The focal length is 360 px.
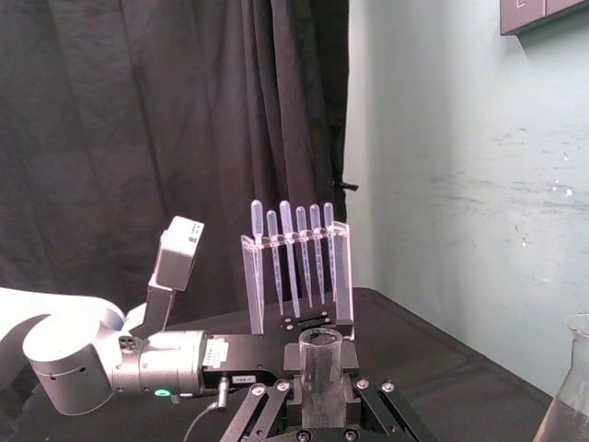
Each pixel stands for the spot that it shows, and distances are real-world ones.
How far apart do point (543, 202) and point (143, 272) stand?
111.5 cm

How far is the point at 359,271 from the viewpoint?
1411 mm

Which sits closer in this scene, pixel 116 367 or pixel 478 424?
pixel 116 367

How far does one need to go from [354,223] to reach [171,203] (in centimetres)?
66.7

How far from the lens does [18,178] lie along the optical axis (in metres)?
1.072

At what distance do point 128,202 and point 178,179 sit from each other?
171mm

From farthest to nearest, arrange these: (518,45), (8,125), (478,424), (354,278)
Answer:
(354,278) → (8,125) → (518,45) → (478,424)

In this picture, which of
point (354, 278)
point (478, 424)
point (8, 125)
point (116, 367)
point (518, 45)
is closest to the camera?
point (116, 367)

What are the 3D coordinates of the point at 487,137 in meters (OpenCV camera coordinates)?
(0.400, -0.189, 0.762)

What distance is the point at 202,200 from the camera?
117.2 centimetres

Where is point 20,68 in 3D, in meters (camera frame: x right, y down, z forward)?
(-0.785, -0.448, 1.017)

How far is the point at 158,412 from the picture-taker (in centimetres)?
45.0

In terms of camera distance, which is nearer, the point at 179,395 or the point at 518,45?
the point at 179,395

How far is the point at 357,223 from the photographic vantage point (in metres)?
1.368

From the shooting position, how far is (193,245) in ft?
0.845

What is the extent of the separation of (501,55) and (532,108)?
0.129 meters

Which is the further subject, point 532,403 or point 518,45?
point 518,45

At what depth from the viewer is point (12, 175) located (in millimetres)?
1067

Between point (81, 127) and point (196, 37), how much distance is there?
43.6 centimetres

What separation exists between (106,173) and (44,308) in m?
0.889

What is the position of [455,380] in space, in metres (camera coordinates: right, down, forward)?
(0.201, 0.197, 0.460)

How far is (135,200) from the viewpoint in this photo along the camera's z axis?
1.138m

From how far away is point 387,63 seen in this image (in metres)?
1.044
